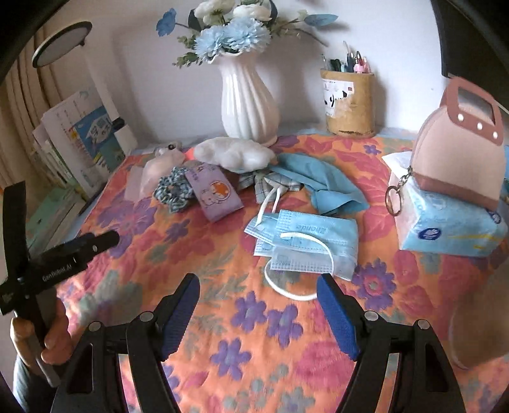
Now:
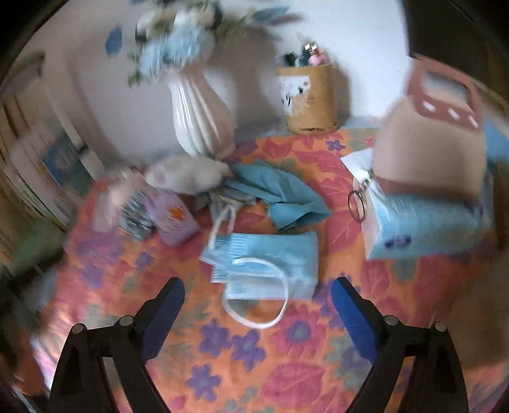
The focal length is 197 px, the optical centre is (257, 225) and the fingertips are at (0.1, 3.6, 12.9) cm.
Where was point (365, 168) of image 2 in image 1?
[403, 166]
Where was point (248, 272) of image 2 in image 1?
[294, 246]
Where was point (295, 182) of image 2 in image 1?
[337, 174]
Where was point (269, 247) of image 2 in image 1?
[316, 226]
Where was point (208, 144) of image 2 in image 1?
[254, 131]
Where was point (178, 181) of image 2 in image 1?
[227, 158]
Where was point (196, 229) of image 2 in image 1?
[237, 206]
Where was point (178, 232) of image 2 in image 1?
[218, 207]
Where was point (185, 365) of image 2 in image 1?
[212, 339]
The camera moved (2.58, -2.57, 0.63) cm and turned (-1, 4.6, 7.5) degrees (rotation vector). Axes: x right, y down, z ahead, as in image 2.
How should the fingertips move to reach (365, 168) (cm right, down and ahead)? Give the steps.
In image 1: (403, 166)
Lens distortion: too large to triangulate
Depth ≈ 14.0 cm
Right of the camera ≈ 8.9 cm
Down from the camera ≈ -4.6 cm
From the fingertips = (right, down, depth) − fingertips = (8.9, -4.6, 14.0) − (0.1, 3.6, 12.9) = (8.8, -8.2, 1.1) cm
Between the fingers? no
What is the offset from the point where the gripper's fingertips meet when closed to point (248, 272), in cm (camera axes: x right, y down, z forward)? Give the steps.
In image 1: (294, 246)
Lens distortion: small
With the camera's turn undone = (294, 246) rotated by (1, -4.6, -7.5) degrees = (280, 238)
Shift in y = 238 − 272 = -34 px
Pixels from centre = 238 − 225 = 13 px
Depth = (focal length × move down − pixels from centre × move ahead) / shift = (197 × (-2.57) − 13 × 0.63) / (-34) = (-506.29 − 8.19) / (-34) = -514.48 / (-34) = 15.1 cm
Right of the camera = (x − centre x) × depth / focal length = (248 − 257) × 15.1 / 197 = -0.7 cm
Down from the camera = (y − centre y) × depth / focal length = (272 − 225) × 15.1 / 197 = 3.6 cm
From the fingertips = (right, down, depth) − fingertips = (-0.7, 3.6, 15.1) − (0.1, 3.6, 12.9) = (-0.8, 0.0, 2.2) cm
Between the fingers? no
